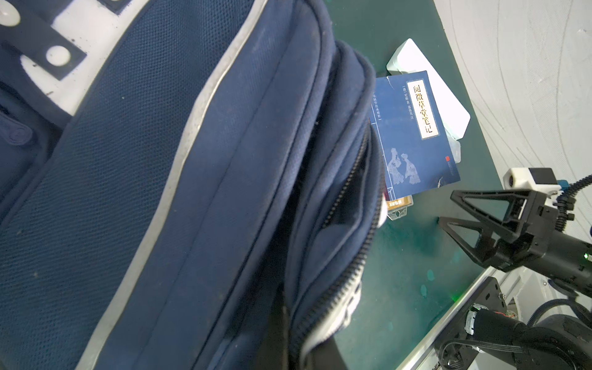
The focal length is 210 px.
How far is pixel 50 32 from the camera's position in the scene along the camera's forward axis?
0.446ft

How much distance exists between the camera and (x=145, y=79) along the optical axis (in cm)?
12.5

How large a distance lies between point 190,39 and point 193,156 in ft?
0.229

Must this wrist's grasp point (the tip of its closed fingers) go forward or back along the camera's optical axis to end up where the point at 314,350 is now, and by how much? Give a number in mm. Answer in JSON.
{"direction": "back", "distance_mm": 31}

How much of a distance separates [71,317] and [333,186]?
0.547 feet

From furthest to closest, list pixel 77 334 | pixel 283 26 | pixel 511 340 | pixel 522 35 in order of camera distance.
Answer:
pixel 522 35, pixel 511 340, pixel 77 334, pixel 283 26

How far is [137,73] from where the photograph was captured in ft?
0.413

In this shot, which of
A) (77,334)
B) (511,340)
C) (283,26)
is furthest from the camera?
(511,340)

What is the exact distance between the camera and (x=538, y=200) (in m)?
0.253

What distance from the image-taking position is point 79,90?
14.0cm

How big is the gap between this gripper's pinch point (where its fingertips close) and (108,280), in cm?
11.4

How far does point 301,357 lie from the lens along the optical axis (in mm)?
62

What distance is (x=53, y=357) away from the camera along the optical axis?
0.383 feet

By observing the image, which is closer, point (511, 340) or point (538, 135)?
point (511, 340)

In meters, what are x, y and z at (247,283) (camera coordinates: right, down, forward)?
(-0.021, 0.043, 0.093)

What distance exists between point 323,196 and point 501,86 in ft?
2.056

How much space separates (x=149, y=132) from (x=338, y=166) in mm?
114

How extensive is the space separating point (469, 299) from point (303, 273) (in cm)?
47.7

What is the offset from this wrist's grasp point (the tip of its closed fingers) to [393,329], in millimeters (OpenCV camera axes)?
(153, 162, 221)

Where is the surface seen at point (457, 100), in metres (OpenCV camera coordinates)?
(0.322, -0.148, 0.408)

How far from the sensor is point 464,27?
47.3 cm

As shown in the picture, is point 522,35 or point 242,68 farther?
point 522,35

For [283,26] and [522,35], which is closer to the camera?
[283,26]

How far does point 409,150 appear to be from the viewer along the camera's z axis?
32.4cm

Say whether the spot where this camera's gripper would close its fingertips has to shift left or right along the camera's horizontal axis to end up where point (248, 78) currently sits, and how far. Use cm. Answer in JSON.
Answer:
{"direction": "left", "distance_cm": 2.1}

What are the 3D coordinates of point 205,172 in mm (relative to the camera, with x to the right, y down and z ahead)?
(-43, -4, 100)
